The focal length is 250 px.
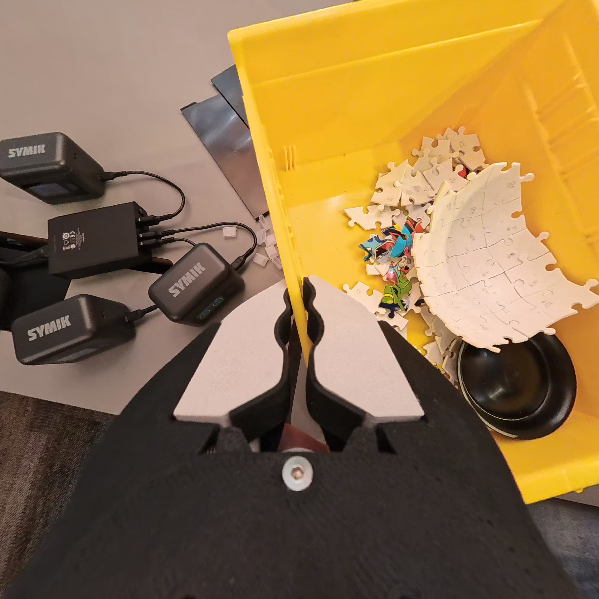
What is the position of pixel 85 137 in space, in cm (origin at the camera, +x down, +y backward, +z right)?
(-21.7, -33.6, -28.7)

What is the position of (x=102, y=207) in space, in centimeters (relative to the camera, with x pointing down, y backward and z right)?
(-10.5, -28.9, -22.6)

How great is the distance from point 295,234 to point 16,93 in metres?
0.476

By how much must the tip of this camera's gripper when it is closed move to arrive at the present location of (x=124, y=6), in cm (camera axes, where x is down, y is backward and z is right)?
(-43.2, -23.6, -26.4)

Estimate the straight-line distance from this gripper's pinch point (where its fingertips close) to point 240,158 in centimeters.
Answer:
26.0

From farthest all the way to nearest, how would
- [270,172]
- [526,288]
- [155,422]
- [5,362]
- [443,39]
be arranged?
1. [5,362]
2. [526,288]
3. [443,39]
4. [270,172]
5. [155,422]

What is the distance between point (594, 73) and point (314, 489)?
0.845 feet

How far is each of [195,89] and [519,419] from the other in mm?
512

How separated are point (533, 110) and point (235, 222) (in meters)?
0.276

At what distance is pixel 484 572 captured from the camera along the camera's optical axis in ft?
0.124

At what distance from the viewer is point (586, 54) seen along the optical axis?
0.147 metres

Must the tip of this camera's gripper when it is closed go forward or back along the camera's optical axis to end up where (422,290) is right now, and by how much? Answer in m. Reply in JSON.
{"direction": "forward", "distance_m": 0.043}

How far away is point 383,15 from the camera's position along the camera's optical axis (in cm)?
13.2

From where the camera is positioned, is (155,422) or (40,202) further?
(40,202)

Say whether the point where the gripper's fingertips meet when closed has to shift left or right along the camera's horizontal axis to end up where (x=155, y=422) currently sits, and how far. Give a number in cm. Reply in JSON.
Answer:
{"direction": "left", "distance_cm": 3.5}

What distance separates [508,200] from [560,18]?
0.337ft

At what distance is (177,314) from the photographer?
227 mm

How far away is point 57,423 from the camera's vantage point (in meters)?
0.915

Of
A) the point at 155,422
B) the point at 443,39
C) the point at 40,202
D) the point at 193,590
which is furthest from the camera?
the point at 40,202

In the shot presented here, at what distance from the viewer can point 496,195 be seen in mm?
190

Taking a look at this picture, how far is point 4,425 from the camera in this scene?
3.017ft

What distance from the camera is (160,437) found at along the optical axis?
0.059 m

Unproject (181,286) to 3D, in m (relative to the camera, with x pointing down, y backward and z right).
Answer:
(-0.012, -0.232, -0.109)

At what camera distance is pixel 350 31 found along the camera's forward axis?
0.441 feet

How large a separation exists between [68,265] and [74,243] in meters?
0.026

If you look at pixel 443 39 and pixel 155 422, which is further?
pixel 443 39

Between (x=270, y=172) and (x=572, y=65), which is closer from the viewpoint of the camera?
(x=270, y=172)
